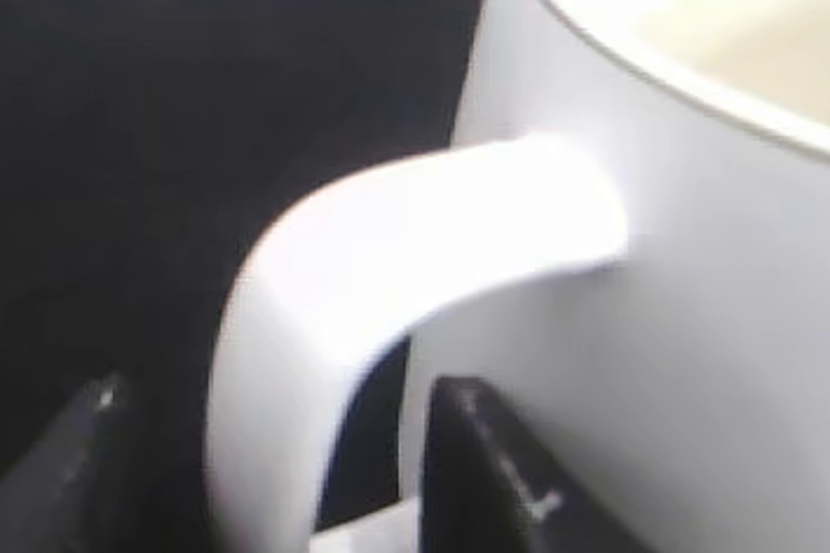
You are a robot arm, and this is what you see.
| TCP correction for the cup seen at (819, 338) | 0.036 meters right, 0.036 meters up |
